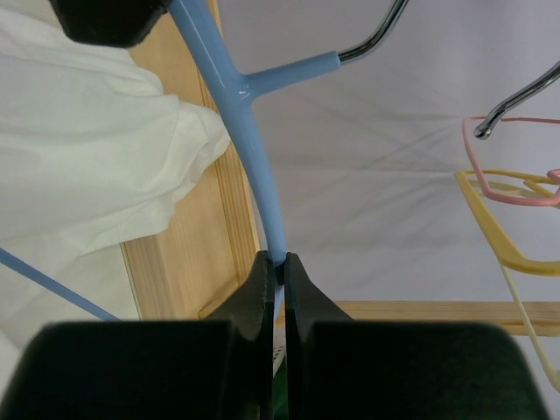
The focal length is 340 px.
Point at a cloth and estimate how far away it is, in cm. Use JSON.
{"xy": [80, 149], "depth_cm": 28.8}
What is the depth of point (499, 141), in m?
0.52
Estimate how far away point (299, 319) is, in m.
0.07
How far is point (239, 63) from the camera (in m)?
0.62
